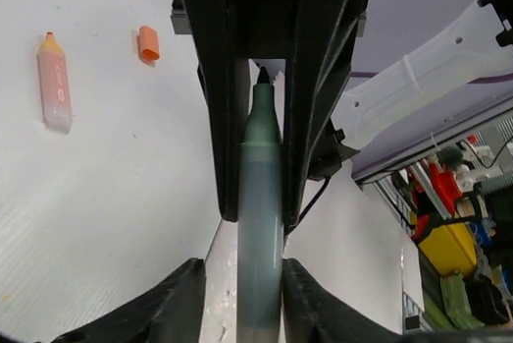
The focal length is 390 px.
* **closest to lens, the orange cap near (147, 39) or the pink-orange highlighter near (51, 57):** the pink-orange highlighter
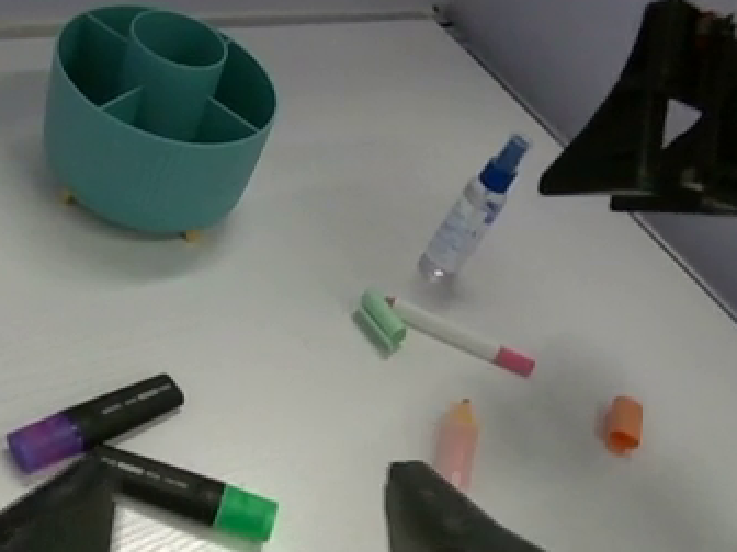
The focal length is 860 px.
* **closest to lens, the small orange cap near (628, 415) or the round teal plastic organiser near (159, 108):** the round teal plastic organiser
